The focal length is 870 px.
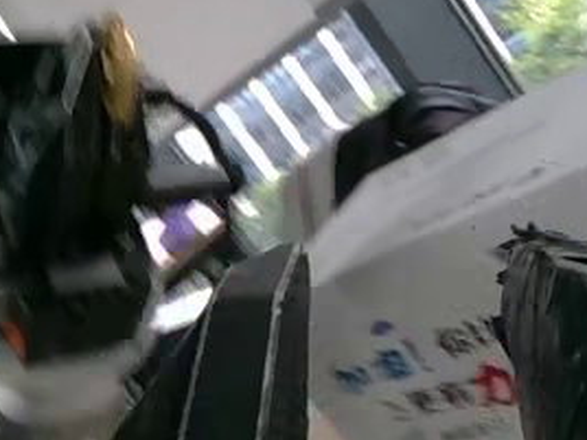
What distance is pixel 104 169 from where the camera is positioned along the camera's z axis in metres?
0.20

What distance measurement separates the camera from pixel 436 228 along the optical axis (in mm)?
273

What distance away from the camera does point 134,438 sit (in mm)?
67

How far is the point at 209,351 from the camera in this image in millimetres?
73

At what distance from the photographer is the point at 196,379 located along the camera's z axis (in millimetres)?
70

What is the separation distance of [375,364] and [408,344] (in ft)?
0.07

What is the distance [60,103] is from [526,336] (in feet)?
0.42

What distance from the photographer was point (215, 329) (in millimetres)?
75

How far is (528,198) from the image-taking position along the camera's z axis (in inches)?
9.74

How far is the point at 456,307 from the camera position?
0.28m

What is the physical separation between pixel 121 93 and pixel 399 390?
0.17 meters

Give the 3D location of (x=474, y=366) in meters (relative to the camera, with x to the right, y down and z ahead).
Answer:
(0.060, 0.049, 0.287)

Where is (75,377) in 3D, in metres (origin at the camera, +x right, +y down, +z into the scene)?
(-0.062, 0.045, 0.250)

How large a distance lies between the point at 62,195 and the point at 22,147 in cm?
1.5

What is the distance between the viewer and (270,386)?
69 mm

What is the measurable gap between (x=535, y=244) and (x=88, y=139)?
12.3 cm

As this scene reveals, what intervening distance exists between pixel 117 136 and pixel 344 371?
0.537 ft

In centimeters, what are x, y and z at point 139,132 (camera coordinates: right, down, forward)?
(-3.4, -1.9, 19.4)
